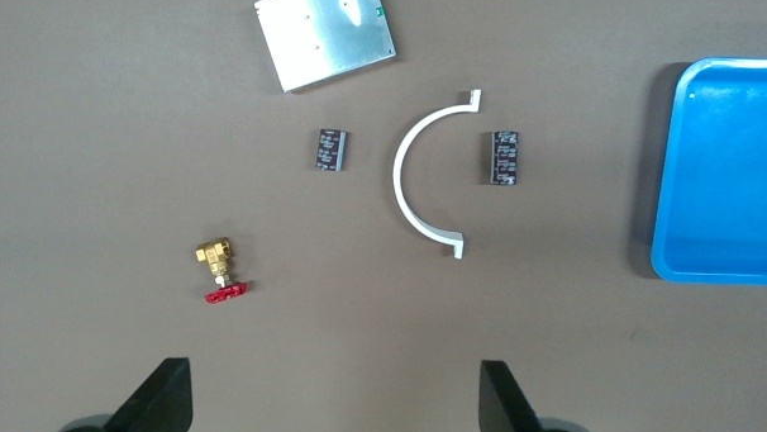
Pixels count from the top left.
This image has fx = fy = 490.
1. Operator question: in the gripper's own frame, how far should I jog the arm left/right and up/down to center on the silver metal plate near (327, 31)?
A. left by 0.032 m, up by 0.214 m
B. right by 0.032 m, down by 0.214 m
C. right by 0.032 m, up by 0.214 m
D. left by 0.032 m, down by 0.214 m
A.
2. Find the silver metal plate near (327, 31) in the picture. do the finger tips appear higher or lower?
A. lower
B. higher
A.
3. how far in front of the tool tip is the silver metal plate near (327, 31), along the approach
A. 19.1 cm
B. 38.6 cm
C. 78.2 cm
B.
